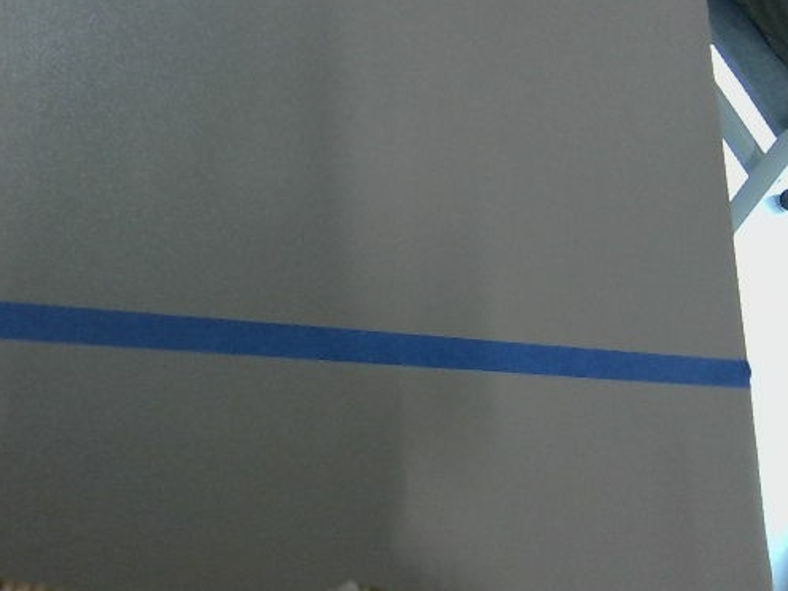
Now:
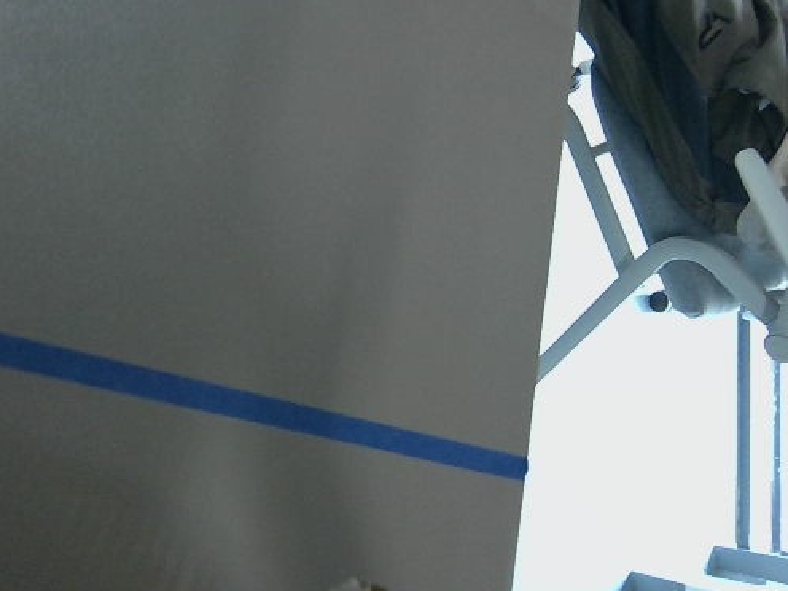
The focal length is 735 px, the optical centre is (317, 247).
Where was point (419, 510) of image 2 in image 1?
[634, 440]
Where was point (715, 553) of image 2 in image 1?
out of view
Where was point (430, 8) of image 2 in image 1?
out of view
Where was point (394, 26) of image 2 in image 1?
out of view
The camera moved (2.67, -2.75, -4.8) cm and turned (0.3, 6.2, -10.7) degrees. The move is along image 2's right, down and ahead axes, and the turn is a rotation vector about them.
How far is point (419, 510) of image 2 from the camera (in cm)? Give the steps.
Same point in image 1: (634, 440)
Lens distortion: small
Corrected for the turn = (634, 440) rotated by (-0.3, -6.2, 10.7) degrees = (505, 483)
Disparity in x = 505 - 419 = 86 px
Pixels from centre = 505 - 317 = 188 px
Depth = (focal length * move right - pixels from centre * move ahead) / disparity = (735 * 2.67 - 188 * (-4.8)) / 86 = (1962.45 - (-902.4)) / 86 = 2864.85 / 86 = 33.3 cm
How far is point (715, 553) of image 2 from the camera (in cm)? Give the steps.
Same point in image 1: out of view, so can't triangulate
Depth ≈ 161.3 cm
